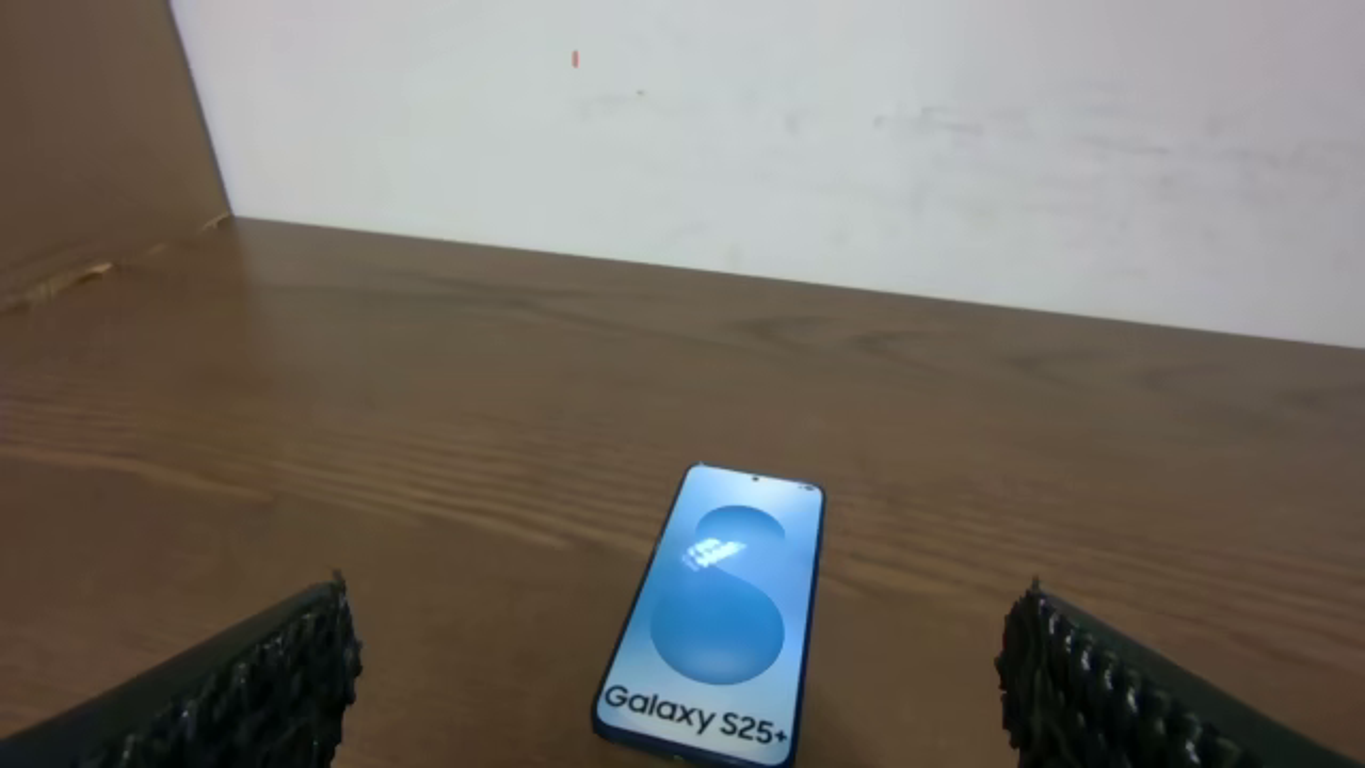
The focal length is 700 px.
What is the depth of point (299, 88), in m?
0.590
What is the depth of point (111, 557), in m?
0.308
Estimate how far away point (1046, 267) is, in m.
0.571
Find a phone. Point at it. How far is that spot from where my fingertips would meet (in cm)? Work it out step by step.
Where the fingertips would meet: pixel (681, 630), depth ~ 9.5 cm
Phone: pixel (698, 692), depth ~ 26.1 cm
Ahead = object depth - fingertip depth = 26.1 - 9.5 = 16.6 cm
Right of the fingertips ~ 0.5 cm
Down from the fingertips ~ 8.2 cm
Distance = sqrt(ahead**2 + right**2 + down**2) = sqrt(16.6**2 + 0.5**2 + 8.2**2) = 18.5 cm
